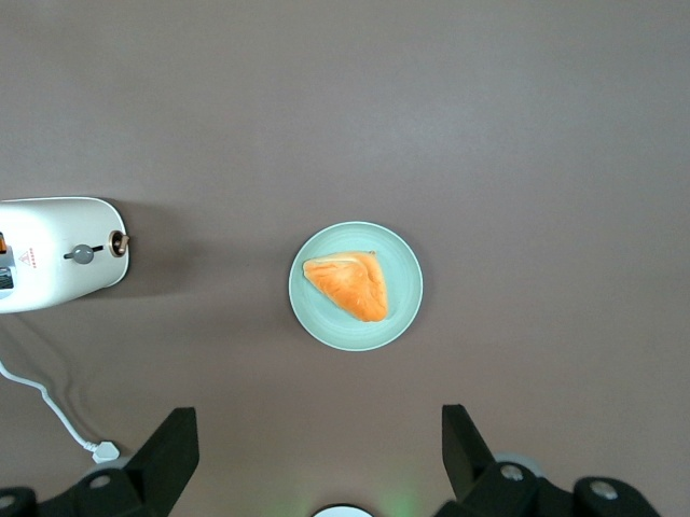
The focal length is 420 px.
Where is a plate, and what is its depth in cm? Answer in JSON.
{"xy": [405, 287], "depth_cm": 62.8}
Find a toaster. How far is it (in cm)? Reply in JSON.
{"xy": [55, 253], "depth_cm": 47.6}
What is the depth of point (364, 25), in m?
0.569
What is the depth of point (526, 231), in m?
0.619
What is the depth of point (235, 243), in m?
0.626
